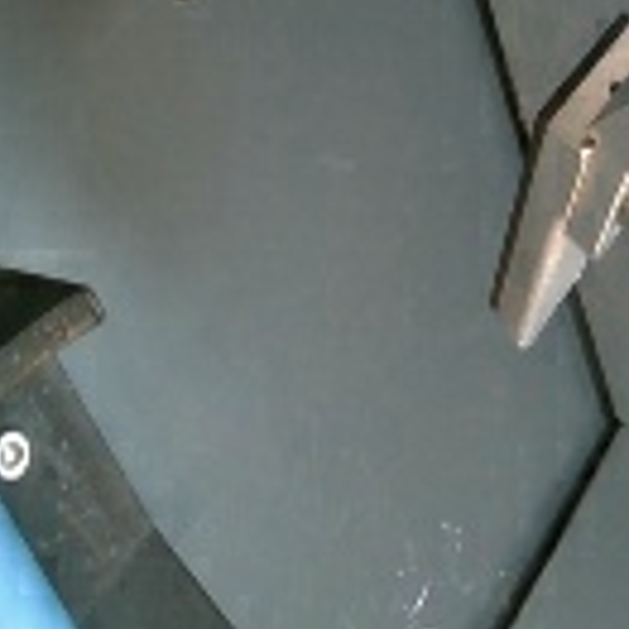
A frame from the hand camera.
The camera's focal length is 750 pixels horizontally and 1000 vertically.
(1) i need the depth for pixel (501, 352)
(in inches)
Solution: 13.3
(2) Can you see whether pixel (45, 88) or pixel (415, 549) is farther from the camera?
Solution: pixel (415, 549)
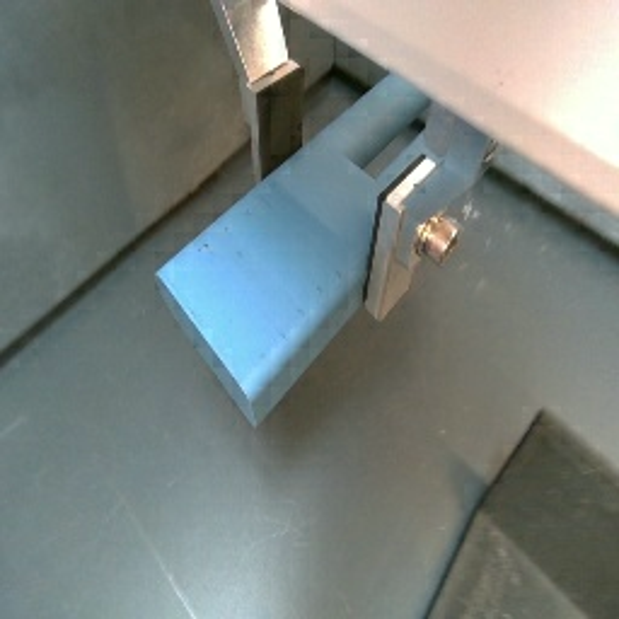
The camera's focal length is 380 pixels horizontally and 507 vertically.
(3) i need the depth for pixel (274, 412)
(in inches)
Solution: 7.3
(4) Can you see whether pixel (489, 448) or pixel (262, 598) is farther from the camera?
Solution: pixel (489, 448)
